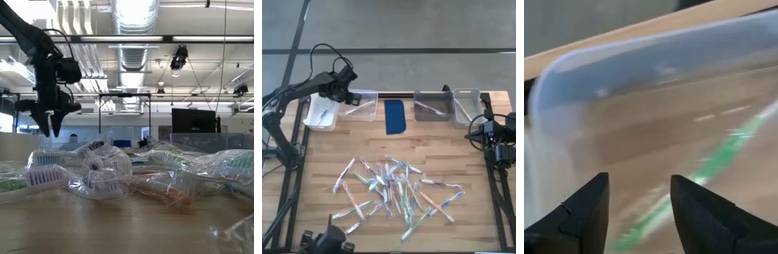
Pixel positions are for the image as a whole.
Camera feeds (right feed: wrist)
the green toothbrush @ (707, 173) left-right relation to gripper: Right
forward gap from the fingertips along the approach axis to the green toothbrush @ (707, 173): 6.5 centimeters
